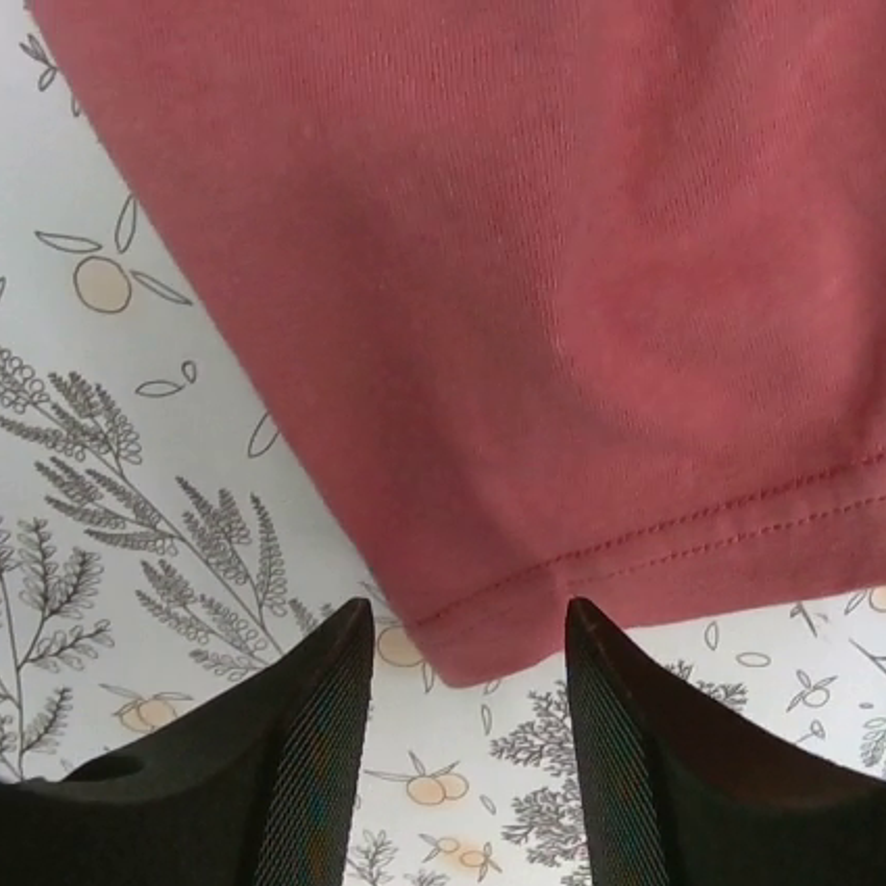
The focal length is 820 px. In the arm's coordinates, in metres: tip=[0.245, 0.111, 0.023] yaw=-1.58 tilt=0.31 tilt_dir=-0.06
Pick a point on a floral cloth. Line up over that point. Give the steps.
Floral cloth: pixel (67, 530)
Spot straight below the gripper: (466, 574)
Error right in the image ≈ -0.076 m
Error up in the image ≈ 0.010 m
Image right, in the arm's axes = (cos(yaw), sin(yaw)) = (cos(-1.58), sin(-1.58)) = (-0.009, -1.000)
Image up, in the arm's axes = (-sin(yaw), cos(yaw)) = (1.000, -0.009)
Move = error right * image right + error up * image up = -0.076 * (-0.009, -1.000) + 0.010 * (1.000, -0.009) = (0.011, 0.076) m
New position = tip + move = (0.245, 0.111) + (0.011, 0.076) = (0.256, 0.187) m
Distance to move = sqrt(0.011^2 + 0.076^2) = 0.077 m
Lined up before moving (within 0.02 m)? 0.077 >= 0.02, so no
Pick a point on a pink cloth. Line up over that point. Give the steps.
Pink cloth: pixel (670, 311)
Spot straight below the gripper: (466, 574)
Error right in the image ≈ 0.034 m
Error up in the image ≈ 0.053 m
Image right, in the arm's axes = (cos(yaw), sin(yaw)) = (cos(-1.58), sin(-1.58)) = (-0.009, -1.000)
Image up, in the arm's axes = (-sin(yaw), cos(yaw)) = (1.000, -0.009)
Move = error right * image right + error up * image up = 0.034 * (-0.009, -1.000) + 0.053 * (1.000, -0.009) = (0.053, -0.034) m
New position = tip + move = (0.245, 0.111) + (0.053, -0.034) = (0.298, 0.077) m
Distance to move = sqrt(0.053^2 + (-0.034)^2) = 0.063 m
Lined up before moving (within 0.02 m)? 0.063 >= 0.02, so no
